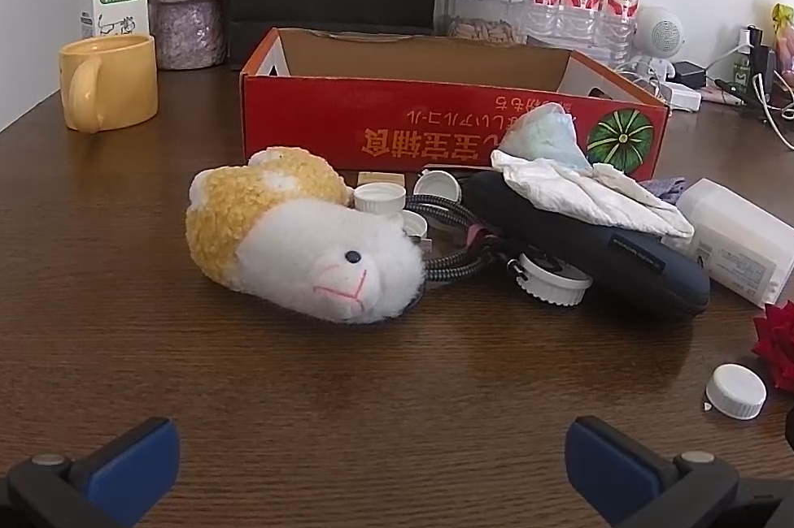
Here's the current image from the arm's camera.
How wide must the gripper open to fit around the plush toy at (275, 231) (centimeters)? Probably around 11.5 centimeters.
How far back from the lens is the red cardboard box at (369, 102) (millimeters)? I'd estimate 411 millimeters.
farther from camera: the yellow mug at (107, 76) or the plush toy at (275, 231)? The yellow mug is further away.
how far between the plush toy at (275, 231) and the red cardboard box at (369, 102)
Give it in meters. I'd say 0.185 meters.
